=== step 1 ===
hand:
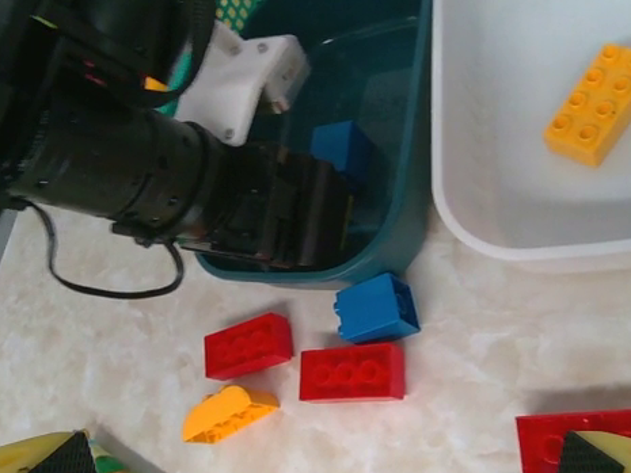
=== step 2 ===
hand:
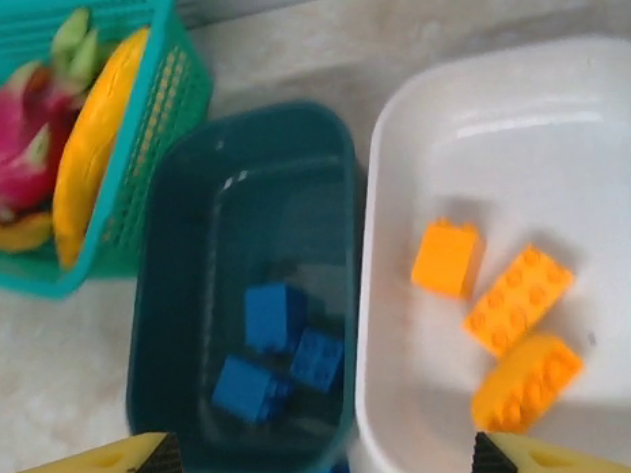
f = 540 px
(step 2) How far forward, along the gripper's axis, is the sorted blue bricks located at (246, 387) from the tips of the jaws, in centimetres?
21.3 centimetres
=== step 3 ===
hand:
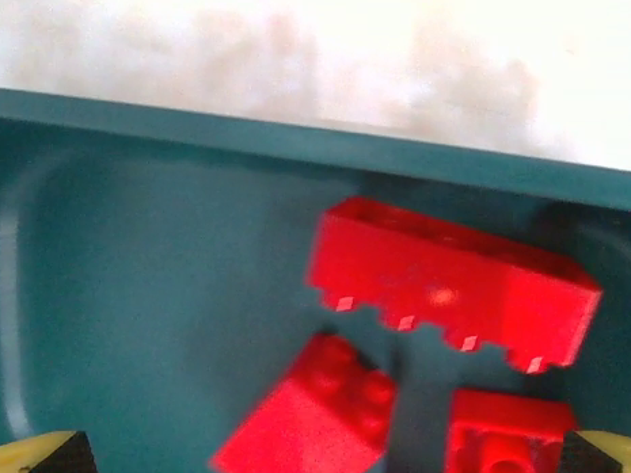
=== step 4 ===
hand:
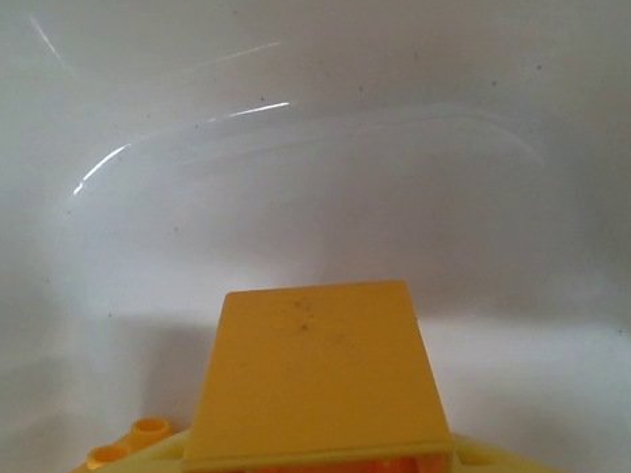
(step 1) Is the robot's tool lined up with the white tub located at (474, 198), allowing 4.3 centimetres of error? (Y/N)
N
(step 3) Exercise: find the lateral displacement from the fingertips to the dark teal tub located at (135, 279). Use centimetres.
6.4 centimetres to the left
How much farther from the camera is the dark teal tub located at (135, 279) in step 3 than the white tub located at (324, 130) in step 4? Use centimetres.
6.2 centimetres
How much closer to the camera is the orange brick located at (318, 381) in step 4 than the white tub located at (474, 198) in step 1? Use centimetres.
23.9 centimetres
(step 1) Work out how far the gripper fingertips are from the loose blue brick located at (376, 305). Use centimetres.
22.6 centimetres
